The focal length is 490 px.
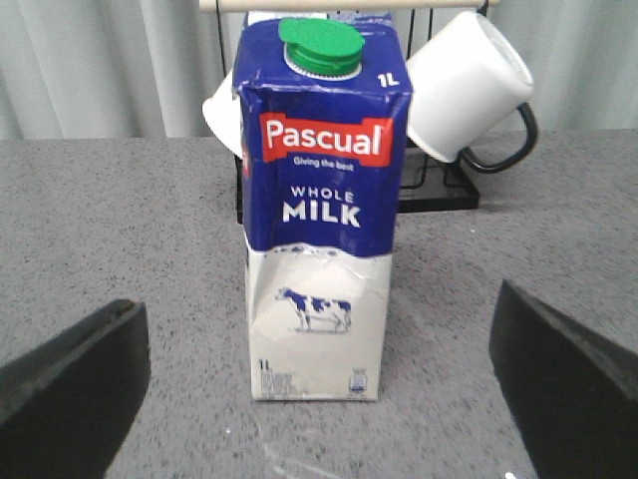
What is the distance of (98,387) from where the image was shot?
0.257ft

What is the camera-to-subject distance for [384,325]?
0.258 metres

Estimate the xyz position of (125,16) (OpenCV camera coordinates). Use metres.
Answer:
(-0.208, -0.214, 0.527)

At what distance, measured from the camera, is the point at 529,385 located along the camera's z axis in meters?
0.088

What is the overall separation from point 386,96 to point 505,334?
117mm

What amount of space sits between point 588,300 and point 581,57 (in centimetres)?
38.3

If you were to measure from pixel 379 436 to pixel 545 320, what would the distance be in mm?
219

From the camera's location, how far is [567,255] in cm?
40.6

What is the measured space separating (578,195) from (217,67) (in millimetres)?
411

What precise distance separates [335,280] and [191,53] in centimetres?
40.6

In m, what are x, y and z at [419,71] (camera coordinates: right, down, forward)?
(0.078, -0.115, 0.386)

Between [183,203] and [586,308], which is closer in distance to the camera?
[586,308]

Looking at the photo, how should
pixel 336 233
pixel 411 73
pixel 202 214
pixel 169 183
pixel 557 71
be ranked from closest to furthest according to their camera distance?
1. pixel 336 233
2. pixel 411 73
3. pixel 202 214
4. pixel 169 183
5. pixel 557 71

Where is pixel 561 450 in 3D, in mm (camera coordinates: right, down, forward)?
(38, 37, 78)

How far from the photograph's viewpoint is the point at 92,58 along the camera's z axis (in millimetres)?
541

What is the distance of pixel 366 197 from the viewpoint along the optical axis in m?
0.212

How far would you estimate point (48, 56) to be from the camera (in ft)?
1.749

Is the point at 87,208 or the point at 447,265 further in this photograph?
the point at 87,208

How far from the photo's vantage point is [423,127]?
0.391 metres

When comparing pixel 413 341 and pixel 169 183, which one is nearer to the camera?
pixel 413 341

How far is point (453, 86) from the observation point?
36.8cm

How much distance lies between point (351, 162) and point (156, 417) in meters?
0.195

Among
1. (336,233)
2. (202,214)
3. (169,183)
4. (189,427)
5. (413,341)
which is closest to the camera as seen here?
(336,233)
